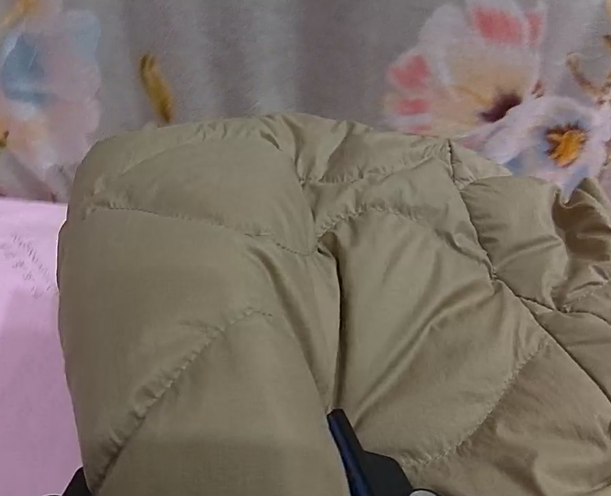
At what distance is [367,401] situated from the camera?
0.12 m

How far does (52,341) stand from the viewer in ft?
0.79

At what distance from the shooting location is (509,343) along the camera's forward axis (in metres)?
0.14

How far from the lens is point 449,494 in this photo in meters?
0.10

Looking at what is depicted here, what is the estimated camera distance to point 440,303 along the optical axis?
0.15 m

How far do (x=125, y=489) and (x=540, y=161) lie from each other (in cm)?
53.9

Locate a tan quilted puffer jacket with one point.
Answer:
[303,316]

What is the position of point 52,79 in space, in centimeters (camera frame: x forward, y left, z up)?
(31.4, 22.0, 16.6)

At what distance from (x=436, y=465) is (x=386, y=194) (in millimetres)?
108

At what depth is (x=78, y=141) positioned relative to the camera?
0.36 meters

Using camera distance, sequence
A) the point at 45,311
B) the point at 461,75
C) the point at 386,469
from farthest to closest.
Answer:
the point at 461,75
the point at 45,311
the point at 386,469

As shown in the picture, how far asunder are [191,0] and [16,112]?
19.9 cm

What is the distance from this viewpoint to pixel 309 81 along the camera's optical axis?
365 mm

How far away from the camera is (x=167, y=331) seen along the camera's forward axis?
93 millimetres

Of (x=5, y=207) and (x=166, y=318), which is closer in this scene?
(x=166, y=318)

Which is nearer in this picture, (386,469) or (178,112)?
(386,469)

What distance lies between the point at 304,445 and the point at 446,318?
3.51 inches

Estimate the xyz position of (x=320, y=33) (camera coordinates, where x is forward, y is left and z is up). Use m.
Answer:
(0.337, -0.020, 0.190)
